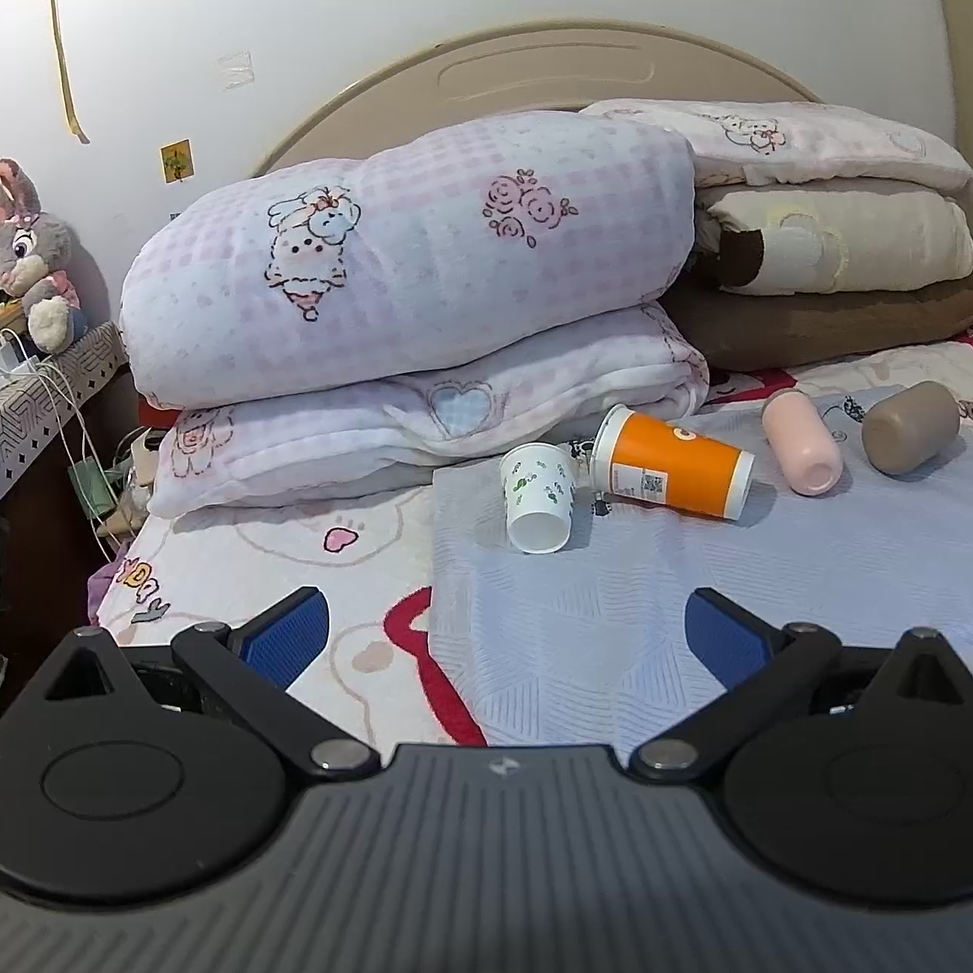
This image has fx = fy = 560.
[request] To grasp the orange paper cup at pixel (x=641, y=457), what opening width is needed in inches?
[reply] 3 inches
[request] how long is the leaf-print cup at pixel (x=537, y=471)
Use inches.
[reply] 4 inches
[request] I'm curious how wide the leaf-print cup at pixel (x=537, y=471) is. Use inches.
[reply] 2 inches
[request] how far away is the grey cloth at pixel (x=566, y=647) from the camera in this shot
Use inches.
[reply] 15 inches
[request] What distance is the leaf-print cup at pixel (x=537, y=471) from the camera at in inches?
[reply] 19 inches
